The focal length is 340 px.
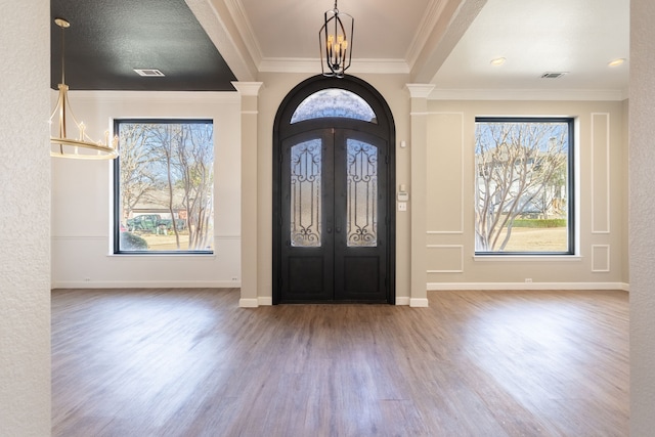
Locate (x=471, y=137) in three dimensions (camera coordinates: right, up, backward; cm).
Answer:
(237, 133, -557)

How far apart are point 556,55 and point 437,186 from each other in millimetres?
2293

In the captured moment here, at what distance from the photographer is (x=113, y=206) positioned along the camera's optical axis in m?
5.73

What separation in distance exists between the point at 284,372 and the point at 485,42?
4.23 meters

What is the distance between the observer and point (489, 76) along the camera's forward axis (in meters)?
5.01

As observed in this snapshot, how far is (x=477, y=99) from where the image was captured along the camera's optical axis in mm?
5578

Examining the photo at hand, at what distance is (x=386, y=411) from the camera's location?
2.11m

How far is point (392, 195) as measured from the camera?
468 cm

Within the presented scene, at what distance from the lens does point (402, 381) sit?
2.50m

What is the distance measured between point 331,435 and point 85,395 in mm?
1734

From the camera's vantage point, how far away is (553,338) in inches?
135

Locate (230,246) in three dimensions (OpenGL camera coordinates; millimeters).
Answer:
(-1635, -467, -5707)

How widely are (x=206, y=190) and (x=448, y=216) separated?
412cm

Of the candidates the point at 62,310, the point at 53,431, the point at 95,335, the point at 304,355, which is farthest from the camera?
the point at 62,310

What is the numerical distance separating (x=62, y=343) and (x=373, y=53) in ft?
15.5

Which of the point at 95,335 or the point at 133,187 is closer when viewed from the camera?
the point at 95,335

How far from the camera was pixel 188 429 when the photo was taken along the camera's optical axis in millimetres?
1943

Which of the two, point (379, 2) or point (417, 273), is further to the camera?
point (417, 273)

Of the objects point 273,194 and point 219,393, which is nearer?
point 219,393

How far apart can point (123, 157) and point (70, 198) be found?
109 cm

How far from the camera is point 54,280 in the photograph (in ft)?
18.5

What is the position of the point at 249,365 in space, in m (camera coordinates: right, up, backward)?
(-0.64, -1.21, -2.76)

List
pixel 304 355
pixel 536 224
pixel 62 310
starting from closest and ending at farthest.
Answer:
pixel 304 355 < pixel 62 310 < pixel 536 224
